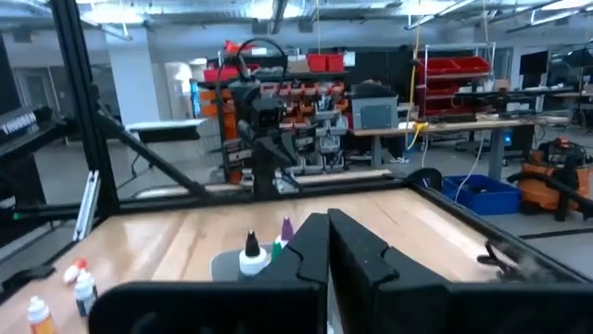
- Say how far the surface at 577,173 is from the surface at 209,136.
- 2.9m
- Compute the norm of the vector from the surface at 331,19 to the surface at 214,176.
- 3.2m
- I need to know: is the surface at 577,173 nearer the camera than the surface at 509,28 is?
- Yes
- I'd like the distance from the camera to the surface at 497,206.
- 2.4m
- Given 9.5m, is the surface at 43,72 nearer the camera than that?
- Yes
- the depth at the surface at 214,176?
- 2.9m
